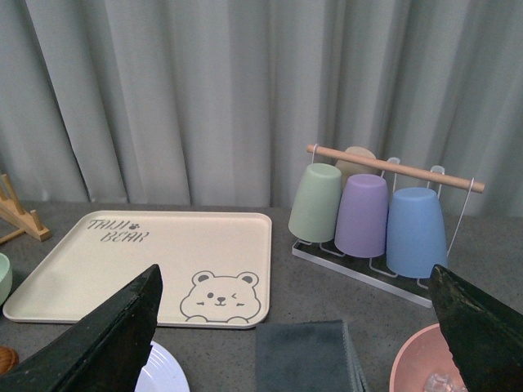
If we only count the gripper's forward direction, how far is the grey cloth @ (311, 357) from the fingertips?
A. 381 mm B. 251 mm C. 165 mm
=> C
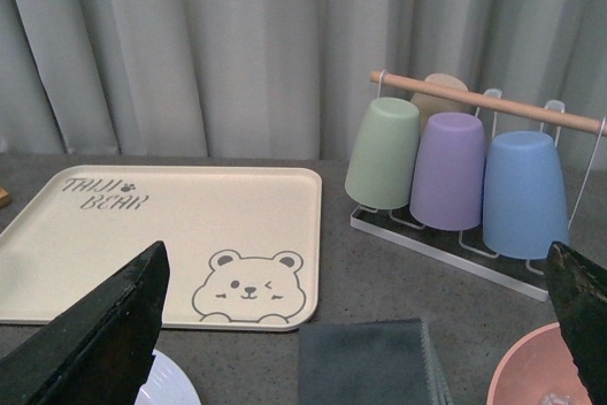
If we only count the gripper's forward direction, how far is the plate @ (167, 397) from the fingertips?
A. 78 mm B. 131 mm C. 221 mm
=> B
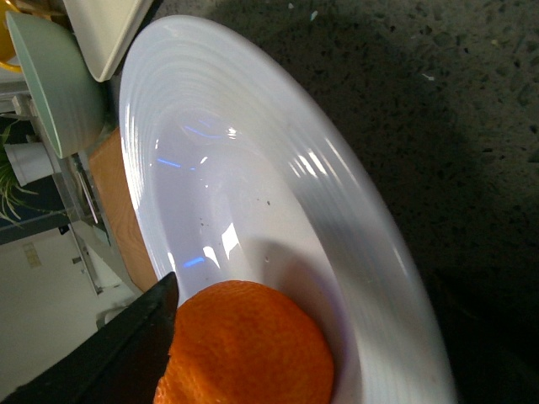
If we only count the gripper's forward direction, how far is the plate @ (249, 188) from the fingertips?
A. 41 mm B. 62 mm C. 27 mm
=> B
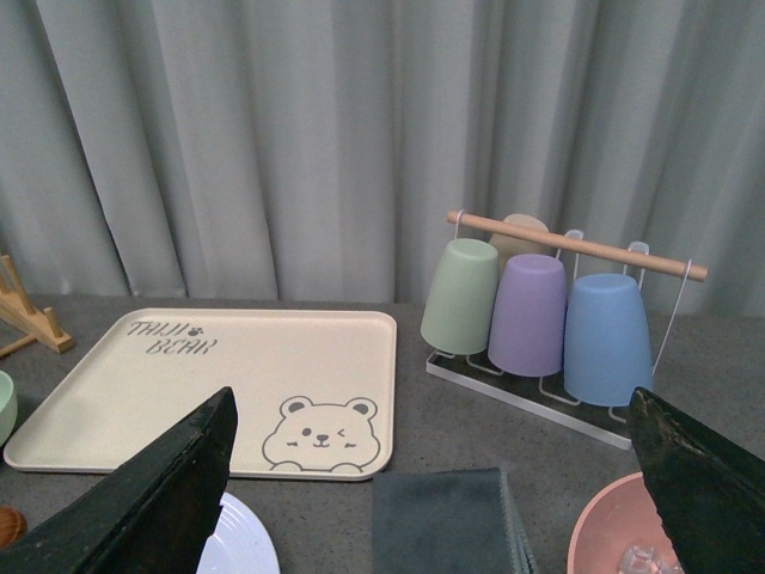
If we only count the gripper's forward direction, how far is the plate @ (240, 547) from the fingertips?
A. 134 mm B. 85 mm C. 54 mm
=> A
